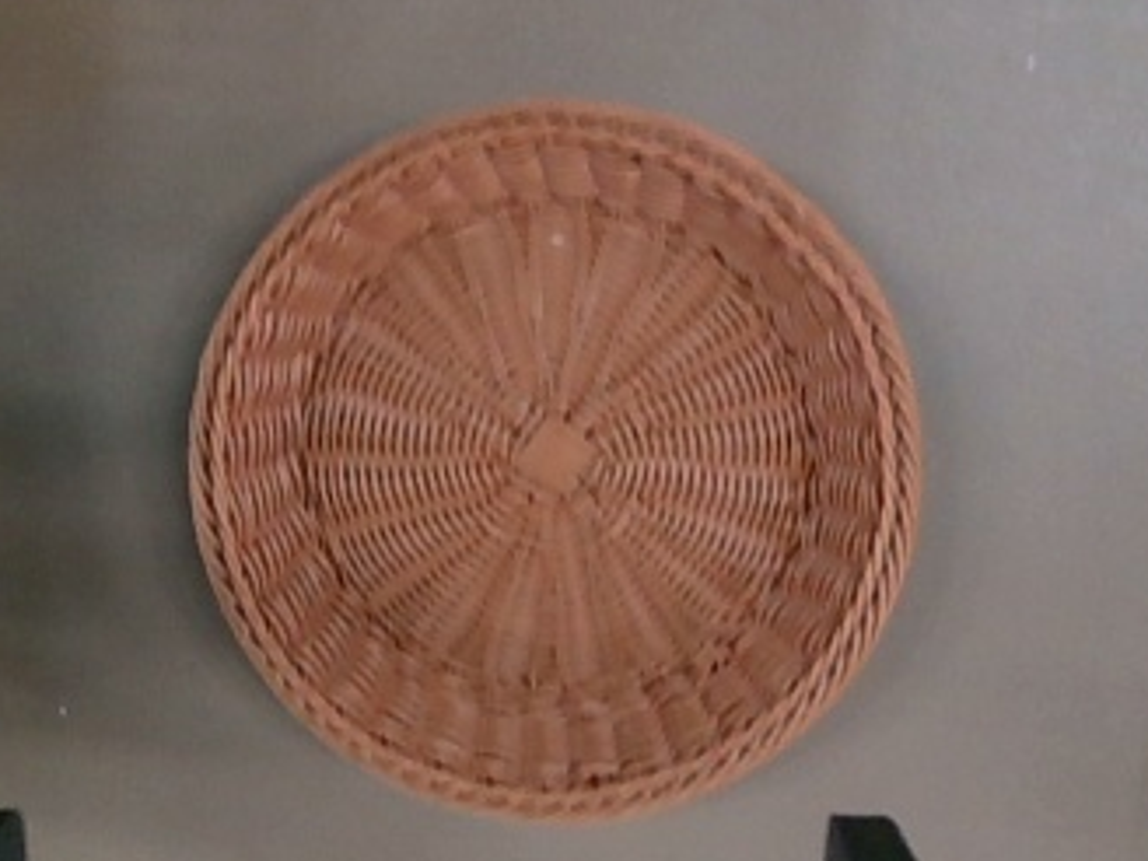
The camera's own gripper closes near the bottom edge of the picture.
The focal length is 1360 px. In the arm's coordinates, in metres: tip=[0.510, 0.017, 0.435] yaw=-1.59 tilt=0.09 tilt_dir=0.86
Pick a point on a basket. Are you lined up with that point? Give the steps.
Basket: pixel (561, 460)
Going straight down, the gripper lands at: (569, 411)
Error right in the picture ≈ -0.004 m
Error up in the picture ≈ -0.021 m
Picture right, in the arm's axes = (cos(yaw), sin(yaw)) = (cos(-1.59), sin(-1.59)) = (-0.019, -1.000)
Picture up, in the arm's axes = (-sin(yaw), cos(yaw)) = (1.000, -0.019)
Move = error right × picture right + error up × picture up = -0.004 × (-0.019, -1.000) + (-0.021) × (1.000, -0.019) = (-0.021, 0.004) m
New position = tip + move = (0.510, 0.017) + (-0.021, 0.004) = (0.489, 0.021) m
Distance to move = √((-0.021)² + 0.004²) = 0.021 m
Lined up (within 0.02 m)? 0.021 ≥ 0.02, so no
